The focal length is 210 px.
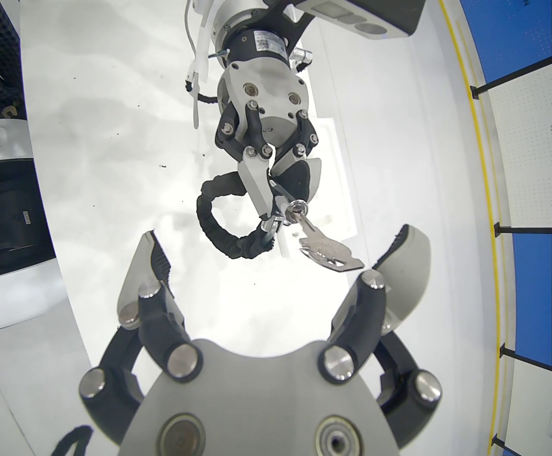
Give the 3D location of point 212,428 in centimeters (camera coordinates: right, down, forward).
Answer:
(-1.3, 5.0, 4.7)

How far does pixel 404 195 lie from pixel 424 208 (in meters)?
0.262

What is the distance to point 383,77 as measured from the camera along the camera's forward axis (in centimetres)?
143.2

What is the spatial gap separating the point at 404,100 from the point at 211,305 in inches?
76.46

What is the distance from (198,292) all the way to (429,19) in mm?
2890

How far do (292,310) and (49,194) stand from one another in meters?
0.543

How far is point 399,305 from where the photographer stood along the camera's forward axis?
3.19 inches

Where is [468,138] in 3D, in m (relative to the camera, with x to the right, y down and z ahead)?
(1.947, -0.793, 1.837)

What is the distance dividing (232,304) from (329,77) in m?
1.432

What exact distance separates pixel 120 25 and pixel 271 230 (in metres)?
0.535

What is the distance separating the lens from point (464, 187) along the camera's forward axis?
5.919 feet

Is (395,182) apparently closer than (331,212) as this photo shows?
No

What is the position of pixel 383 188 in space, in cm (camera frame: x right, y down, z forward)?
(81.1, -22.6, 142.3)

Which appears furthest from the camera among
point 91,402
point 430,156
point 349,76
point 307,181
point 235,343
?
point 430,156

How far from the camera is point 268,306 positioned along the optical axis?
1.605ft

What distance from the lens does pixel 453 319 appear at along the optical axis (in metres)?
1.736

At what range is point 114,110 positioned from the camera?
0.377 m

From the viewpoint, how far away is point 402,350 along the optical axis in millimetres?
77

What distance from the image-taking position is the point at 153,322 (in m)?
0.069

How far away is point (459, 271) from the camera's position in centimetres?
176.7

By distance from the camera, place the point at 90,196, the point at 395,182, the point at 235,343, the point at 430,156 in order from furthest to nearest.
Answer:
the point at 430,156 > the point at 395,182 > the point at 235,343 > the point at 90,196

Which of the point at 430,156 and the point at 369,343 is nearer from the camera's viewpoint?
the point at 369,343

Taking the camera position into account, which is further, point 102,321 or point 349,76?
point 349,76
